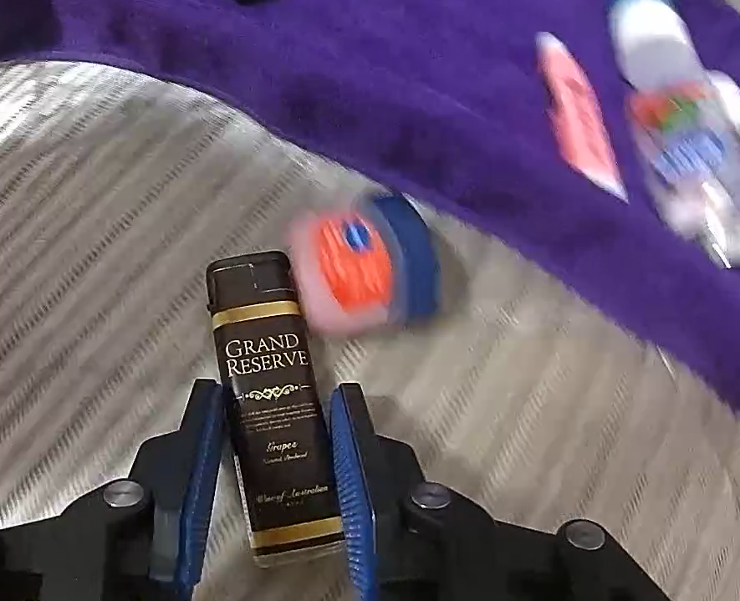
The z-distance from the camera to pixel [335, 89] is 130 millimeters.
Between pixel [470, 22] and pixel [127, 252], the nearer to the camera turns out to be pixel [127, 252].
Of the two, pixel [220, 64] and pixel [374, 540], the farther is pixel [220, 64].
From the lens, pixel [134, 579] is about 63 millimeters away.
